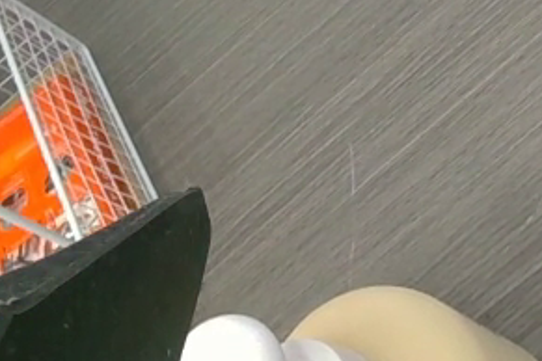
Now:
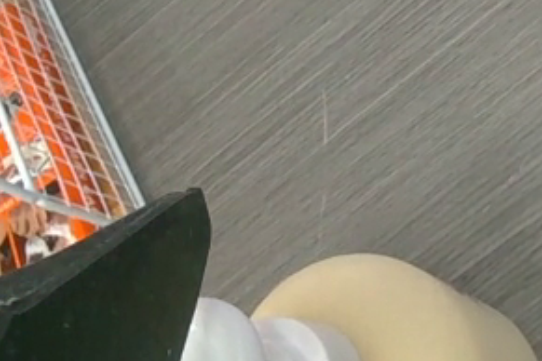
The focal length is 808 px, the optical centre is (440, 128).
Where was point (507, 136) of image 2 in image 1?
[524, 180]
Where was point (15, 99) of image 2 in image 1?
[67, 161]
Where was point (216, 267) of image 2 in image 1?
[254, 314]
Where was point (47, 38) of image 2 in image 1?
[95, 106]
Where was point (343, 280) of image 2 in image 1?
[364, 308]
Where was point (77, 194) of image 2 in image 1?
hidden
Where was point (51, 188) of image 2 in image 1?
hidden
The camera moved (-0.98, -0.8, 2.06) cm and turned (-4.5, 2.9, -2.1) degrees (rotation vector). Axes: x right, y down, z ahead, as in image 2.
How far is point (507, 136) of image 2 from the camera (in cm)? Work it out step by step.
Match in image 1: (524, 180)
Lens distortion: small
Corrected for the turn = (524, 180) rotated by (4.5, -2.9, 2.1) degrees = (482, 119)
Shift in x = 482 − 507 = -25 px
Pixels from centre = 482 − 440 = 42 px
Depth = (focal length × move right − pixels from centre × move ahead) ÷ shift = (808 × (-0.98) − 42 × 2.06) ÷ (-25) = (-791.84 − 86.52) ÷ (-25) = -878.36 ÷ (-25) = 35.1 cm
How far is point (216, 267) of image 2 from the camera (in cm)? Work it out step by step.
Match in image 1: (254, 314)
Lens distortion: small
Corrected for the turn = (254, 314) rotated by (4.5, -2.9, 2.1) degrees = (208, 243)
Shift in y = 243 − 267 = -24 px
Pixels from centre = 243 − 128 = 115 px
Depth = (focal length × move down − pixels from centre × move ahead) ÷ shift = (808 × (-0.8) − 115 × 2.06) ÷ (-24) = (-646.4 − 236.9) ÷ (-24) = -883.3 ÷ (-24) = 36.8 cm
